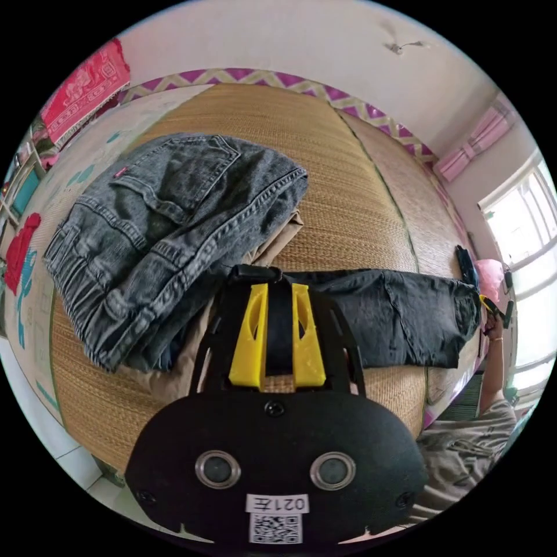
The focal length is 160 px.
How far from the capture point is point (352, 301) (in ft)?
0.945

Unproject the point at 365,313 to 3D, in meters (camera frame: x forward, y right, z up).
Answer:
(0.286, 0.162, -0.059)

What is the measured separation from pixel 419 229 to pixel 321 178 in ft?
1.469

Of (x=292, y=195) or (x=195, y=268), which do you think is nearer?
(x=195, y=268)

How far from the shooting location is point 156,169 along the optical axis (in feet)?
0.517

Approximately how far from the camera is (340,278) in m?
0.296

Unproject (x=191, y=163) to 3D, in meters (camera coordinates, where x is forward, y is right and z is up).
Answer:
(0.176, -0.128, 0.171)

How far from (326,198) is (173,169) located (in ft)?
1.093

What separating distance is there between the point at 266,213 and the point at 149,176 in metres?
0.177

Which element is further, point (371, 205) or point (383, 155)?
point (383, 155)

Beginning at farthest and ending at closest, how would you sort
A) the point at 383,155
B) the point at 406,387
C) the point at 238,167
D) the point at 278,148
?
1. the point at 383,155
2. the point at 278,148
3. the point at 406,387
4. the point at 238,167

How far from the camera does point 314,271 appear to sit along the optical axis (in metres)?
0.293

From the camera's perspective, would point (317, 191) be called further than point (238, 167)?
Yes

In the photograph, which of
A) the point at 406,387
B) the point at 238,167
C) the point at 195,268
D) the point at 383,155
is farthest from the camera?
the point at 383,155

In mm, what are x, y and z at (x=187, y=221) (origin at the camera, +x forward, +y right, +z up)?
(153, -101, 66)

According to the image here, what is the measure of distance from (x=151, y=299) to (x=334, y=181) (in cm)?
49.2

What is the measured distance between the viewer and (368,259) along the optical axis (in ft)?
1.118

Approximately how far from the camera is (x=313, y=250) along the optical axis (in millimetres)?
309

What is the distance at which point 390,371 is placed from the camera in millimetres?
279

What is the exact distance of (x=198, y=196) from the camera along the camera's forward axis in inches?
6.46

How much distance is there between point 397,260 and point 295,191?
1.095 ft

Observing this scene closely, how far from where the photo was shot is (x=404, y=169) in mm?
698

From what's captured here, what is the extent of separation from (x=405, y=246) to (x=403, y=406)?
446 millimetres
